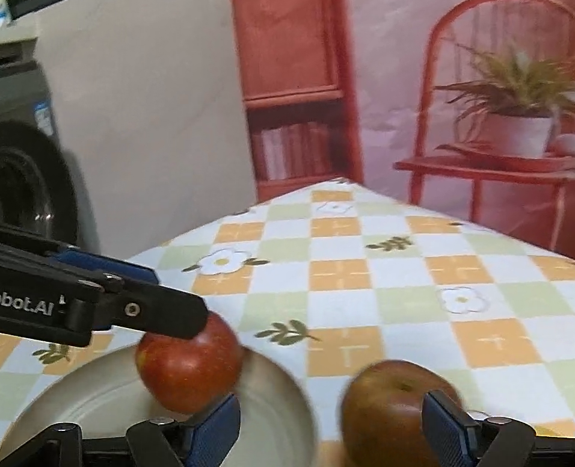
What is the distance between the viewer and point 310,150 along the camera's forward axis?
0.856 metres

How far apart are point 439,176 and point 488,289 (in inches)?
21.20

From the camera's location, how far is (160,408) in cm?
26.9

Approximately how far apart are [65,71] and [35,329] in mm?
1280

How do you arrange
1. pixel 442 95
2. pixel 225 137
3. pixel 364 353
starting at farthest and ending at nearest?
pixel 225 137, pixel 442 95, pixel 364 353

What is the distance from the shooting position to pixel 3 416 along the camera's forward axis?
27.8 centimetres

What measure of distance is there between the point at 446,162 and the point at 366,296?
1.857 ft

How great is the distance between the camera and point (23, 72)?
1.048 m

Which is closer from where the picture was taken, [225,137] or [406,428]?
[406,428]

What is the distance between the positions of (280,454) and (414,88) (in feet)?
2.391

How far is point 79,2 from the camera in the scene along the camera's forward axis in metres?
1.060

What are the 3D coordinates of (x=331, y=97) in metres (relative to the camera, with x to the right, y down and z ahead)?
(0.078, -0.256, 0.811)

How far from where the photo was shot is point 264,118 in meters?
0.842

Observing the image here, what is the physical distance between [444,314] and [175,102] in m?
1.015

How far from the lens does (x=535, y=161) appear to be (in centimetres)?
80.5

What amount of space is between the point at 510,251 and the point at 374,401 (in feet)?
0.985

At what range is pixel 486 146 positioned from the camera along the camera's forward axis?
0.812 metres

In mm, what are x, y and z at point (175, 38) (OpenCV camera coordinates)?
(-300, -521, 1087)

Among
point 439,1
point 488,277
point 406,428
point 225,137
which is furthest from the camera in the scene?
point 225,137

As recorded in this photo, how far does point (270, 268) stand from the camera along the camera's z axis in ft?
1.446

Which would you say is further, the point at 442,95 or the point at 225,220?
the point at 442,95

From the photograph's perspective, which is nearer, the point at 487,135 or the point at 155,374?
the point at 155,374

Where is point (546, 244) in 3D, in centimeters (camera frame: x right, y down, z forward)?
(56.3, 0.9, 86.7)
